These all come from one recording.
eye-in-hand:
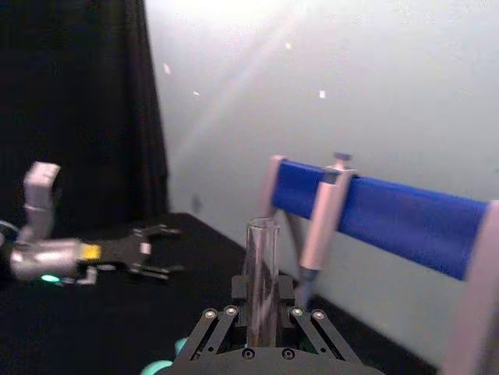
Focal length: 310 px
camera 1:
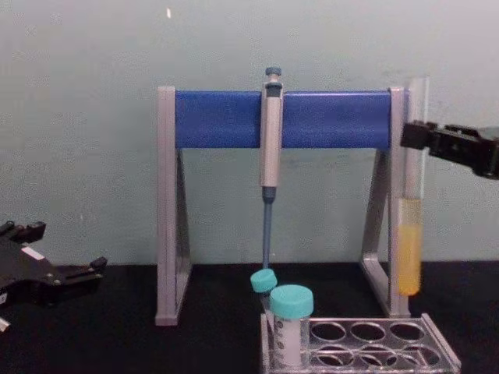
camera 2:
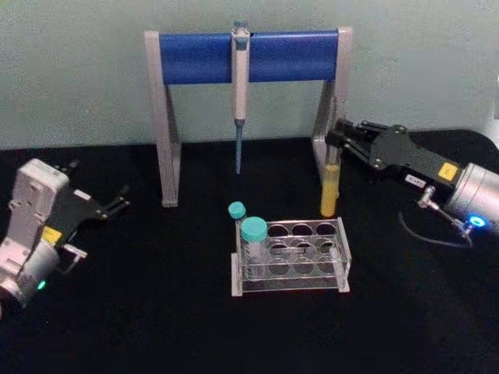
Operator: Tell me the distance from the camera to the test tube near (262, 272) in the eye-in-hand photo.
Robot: Somewhere near 14.1 cm.
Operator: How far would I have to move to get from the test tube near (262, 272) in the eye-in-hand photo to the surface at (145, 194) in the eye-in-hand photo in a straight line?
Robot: 97.5 cm or so.
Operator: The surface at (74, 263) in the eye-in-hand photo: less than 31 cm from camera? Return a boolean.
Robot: False
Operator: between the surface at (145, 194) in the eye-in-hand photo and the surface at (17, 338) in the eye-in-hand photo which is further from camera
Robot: My answer is the surface at (145, 194) in the eye-in-hand photo.
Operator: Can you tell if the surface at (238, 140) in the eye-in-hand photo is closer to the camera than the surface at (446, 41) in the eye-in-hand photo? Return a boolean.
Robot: False
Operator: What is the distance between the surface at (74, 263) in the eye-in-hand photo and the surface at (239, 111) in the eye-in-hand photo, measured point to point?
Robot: They're about 43.4 cm apart.
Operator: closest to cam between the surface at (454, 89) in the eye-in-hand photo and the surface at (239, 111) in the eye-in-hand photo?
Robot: The surface at (454, 89) in the eye-in-hand photo is in front.
